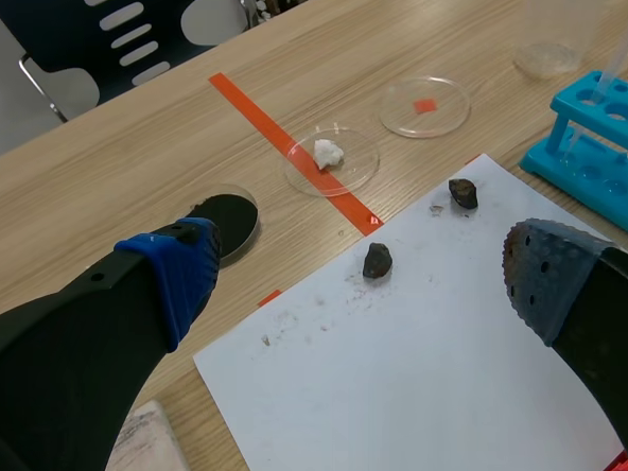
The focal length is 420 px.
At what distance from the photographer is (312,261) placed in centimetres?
33.8

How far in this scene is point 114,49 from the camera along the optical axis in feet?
3.356

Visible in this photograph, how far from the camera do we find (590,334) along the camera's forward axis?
0.086 meters

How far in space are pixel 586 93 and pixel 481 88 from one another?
0.464 ft

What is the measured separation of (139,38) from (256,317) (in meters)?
1.009

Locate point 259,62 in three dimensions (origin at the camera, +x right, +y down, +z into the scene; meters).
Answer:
(-0.068, -0.218, 0.526)

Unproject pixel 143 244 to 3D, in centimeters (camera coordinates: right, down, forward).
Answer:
(-3.6, 0.2, 8.9)

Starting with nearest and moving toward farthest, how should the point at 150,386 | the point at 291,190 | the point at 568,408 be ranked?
1. the point at 568,408
2. the point at 150,386
3. the point at 291,190

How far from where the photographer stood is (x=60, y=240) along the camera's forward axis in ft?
1.320

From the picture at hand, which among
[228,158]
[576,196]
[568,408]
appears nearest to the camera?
[568,408]

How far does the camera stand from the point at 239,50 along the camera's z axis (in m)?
0.552

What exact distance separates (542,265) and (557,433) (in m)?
0.196

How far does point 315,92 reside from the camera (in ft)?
1.539

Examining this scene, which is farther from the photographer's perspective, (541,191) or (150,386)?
(541,191)

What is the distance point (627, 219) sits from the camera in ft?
0.973

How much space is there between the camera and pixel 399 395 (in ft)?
0.869

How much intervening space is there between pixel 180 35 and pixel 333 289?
1049 mm

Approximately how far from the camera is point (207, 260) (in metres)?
0.108

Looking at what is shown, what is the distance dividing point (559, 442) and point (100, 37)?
114.4cm

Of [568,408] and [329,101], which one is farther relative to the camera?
[329,101]

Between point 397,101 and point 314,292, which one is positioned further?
point 397,101

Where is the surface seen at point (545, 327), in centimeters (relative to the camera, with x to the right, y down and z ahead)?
(5.6, 2.2, 9.8)

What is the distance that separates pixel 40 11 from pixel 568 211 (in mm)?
1035
